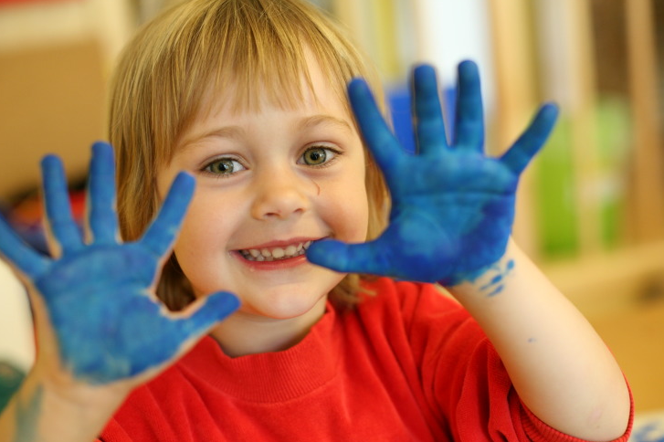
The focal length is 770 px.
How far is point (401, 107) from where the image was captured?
204cm

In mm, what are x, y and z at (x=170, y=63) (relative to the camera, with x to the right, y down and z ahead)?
(-165, -160, 781)

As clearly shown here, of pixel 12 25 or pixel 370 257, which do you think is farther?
pixel 12 25

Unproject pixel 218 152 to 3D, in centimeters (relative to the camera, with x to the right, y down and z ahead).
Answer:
(-11, -7, 74)

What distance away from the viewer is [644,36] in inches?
92.8

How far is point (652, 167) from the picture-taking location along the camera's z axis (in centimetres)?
250

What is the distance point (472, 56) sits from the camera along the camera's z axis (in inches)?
108

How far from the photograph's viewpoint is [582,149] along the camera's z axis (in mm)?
2427

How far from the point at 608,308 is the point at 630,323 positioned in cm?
24

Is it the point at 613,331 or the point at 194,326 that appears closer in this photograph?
the point at 194,326

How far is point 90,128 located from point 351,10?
0.82 m

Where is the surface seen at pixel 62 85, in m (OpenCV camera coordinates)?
(-0.76, -0.38, 2.15)

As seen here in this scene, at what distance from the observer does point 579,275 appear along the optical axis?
2415 mm

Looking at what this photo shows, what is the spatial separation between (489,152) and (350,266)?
1.92m

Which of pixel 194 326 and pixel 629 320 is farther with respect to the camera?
pixel 629 320

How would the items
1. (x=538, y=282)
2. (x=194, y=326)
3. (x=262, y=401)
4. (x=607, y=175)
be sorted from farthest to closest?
(x=607, y=175)
(x=262, y=401)
(x=538, y=282)
(x=194, y=326)

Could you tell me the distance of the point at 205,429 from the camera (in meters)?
0.78

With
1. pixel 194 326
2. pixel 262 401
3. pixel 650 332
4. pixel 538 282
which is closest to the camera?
pixel 194 326

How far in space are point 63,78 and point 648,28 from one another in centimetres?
174

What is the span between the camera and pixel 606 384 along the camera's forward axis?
693mm

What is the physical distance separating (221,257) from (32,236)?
34.3 inches

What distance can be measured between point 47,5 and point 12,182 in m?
0.53

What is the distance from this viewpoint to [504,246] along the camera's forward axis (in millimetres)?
621
